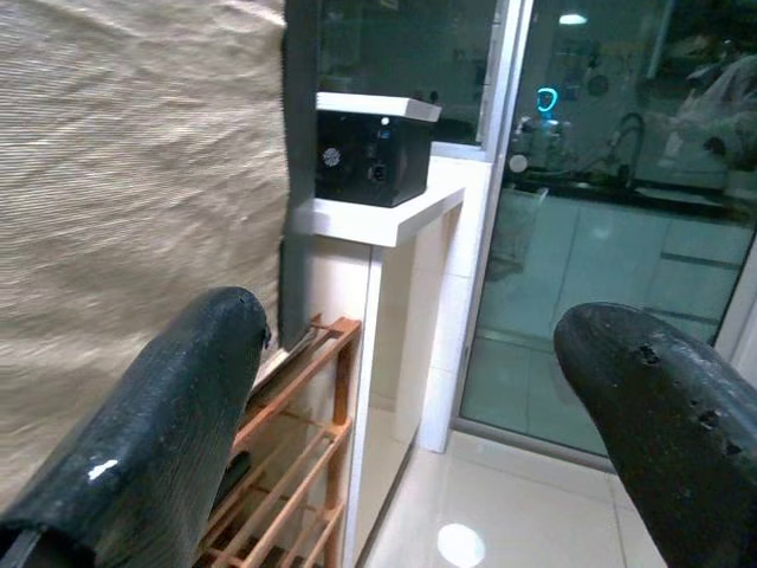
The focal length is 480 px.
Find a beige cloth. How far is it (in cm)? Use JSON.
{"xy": [146, 182], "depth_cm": 29.6}
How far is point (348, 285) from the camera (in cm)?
71.2
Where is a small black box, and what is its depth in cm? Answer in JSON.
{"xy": [374, 153], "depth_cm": 70.7}
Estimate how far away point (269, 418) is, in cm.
47.9
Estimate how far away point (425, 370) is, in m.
1.10
